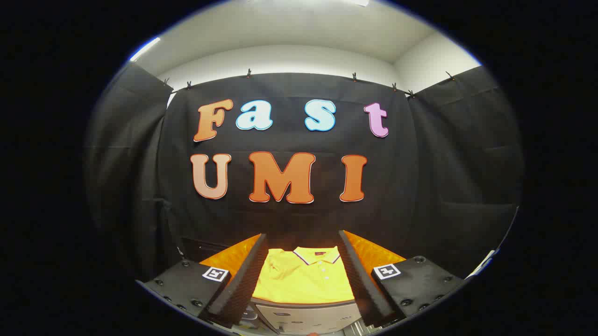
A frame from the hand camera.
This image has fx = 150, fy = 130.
Based on this photo, what's the distance between the point at (218, 75) and the point at (193, 221)?
a) 437 in
b) 54 in
c) 108 in
d) 217 in
Answer: b
From the camera's viewpoint, is the shirt seen at (304, 280) closer in than the point at (414, 137)?
a) Yes
b) No
Answer: a
Depth to the black cloth wall seen at (289, 219), please.
a) 33 in
b) 64 in
Answer: a
how far between the shirt seen at (304, 280) and the black cloth wall seen at (289, 219)
a) 44 in
b) 96 in
c) 21 in
Answer: c
I want to know how far the point at (203, 119) is from the camera.
a) 20 in
b) 51 in
c) 32 in
Answer: c
